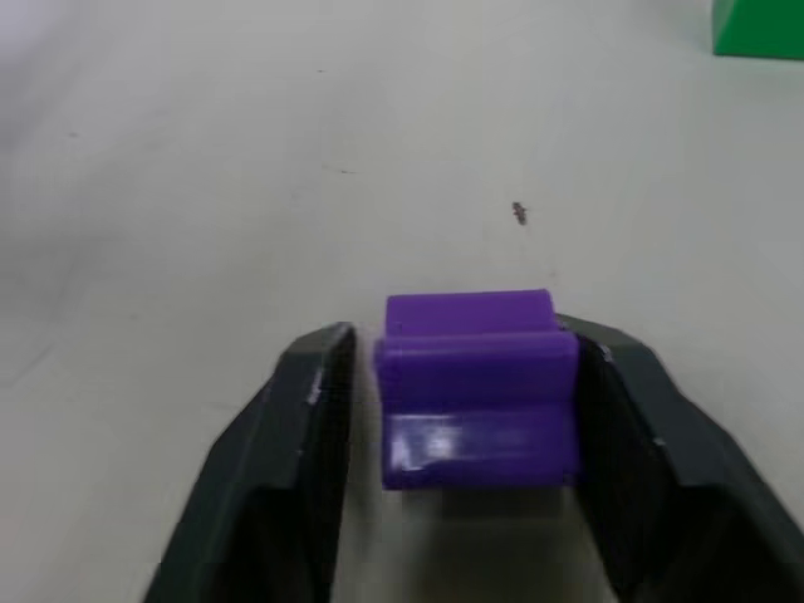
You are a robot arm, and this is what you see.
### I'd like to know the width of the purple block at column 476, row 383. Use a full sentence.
The span of the purple block at column 476, row 383 from edge to edge is 3.1 centimetres.

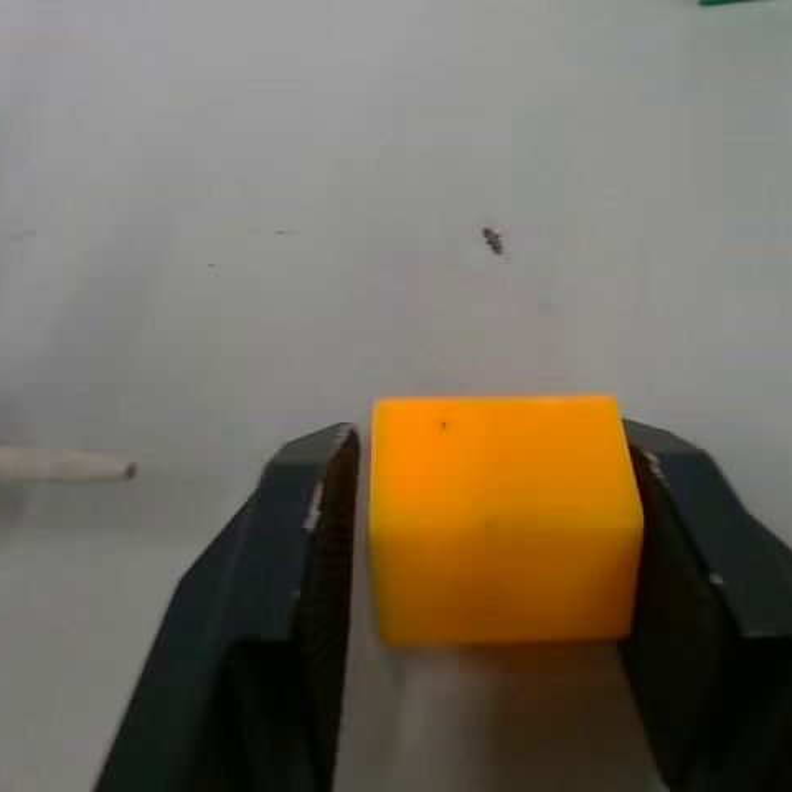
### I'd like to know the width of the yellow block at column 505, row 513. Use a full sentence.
The span of the yellow block at column 505, row 513 from edge to edge is 3.1 centimetres.

